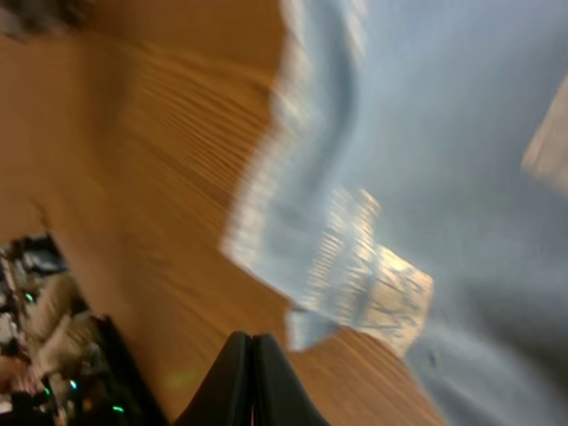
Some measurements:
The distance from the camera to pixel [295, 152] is 181 millimeters.
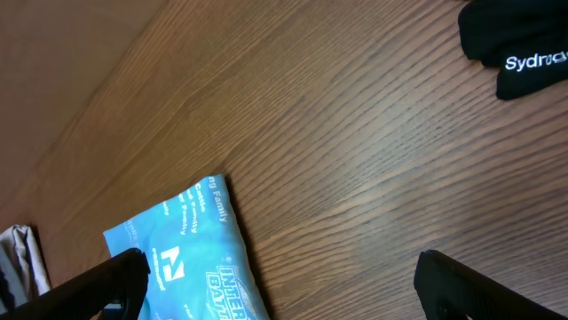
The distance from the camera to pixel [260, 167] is 349 millimeters.
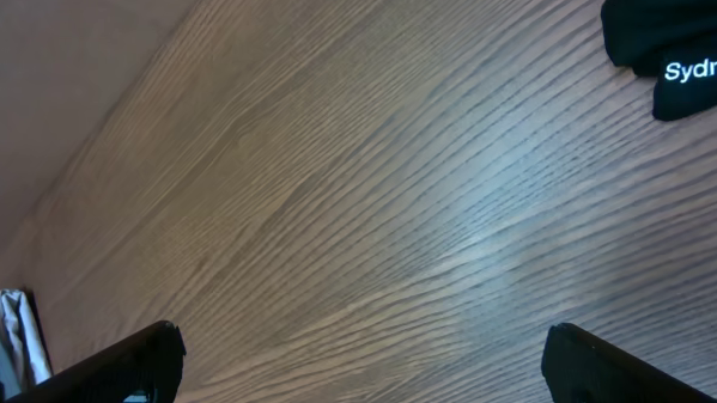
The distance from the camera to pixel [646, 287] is 237 millimeters.
